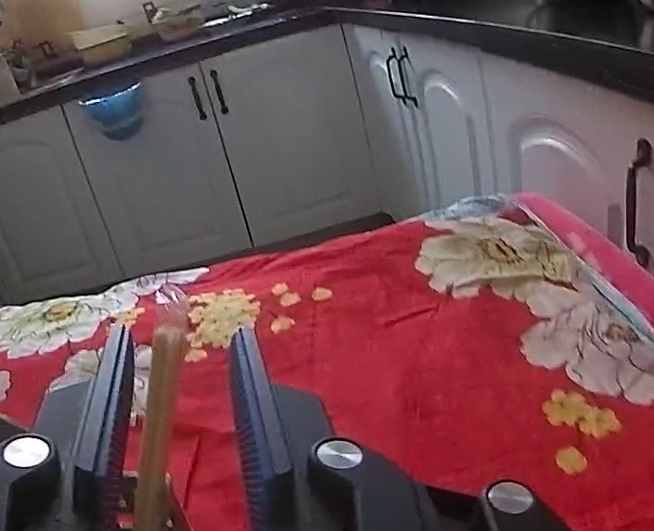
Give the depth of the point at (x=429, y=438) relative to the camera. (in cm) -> The point at (x=429, y=438) sits about 32.8 cm away.
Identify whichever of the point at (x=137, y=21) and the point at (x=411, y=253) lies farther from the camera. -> the point at (x=137, y=21)
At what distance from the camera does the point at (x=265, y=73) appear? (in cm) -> I'd say 148.9 cm.
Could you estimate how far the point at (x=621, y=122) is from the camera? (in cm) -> 48.7 cm or so.
